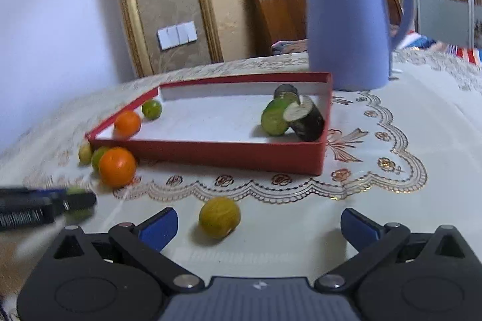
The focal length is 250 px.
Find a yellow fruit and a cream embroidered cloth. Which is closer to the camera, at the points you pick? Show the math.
Yellow fruit: pixel (219, 216), depth ≈ 16.3 cm
Cream embroidered cloth: pixel (416, 151), depth ≈ 21.6 cm
Comparison: 16.3 < 21.6
Closer: yellow fruit
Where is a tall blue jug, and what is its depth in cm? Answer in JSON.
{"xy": [352, 21], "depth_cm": 32.3}
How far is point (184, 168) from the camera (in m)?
0.250
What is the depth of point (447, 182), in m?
0.172
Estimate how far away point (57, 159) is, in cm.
32.7
